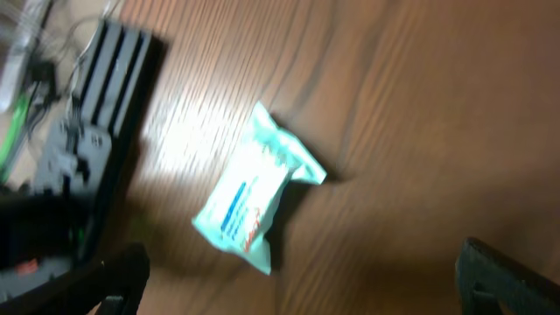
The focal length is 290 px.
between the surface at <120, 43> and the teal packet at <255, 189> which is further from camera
The surface at <120, 43>
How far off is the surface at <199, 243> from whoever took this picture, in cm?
Approx. 27.5 cm
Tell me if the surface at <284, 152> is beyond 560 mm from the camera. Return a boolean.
False
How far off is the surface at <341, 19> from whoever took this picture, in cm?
Approx. 25.1 cm
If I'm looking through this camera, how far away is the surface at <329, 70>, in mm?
Approx. 253 mm
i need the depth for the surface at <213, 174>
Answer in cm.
Approx. 27.2 cm
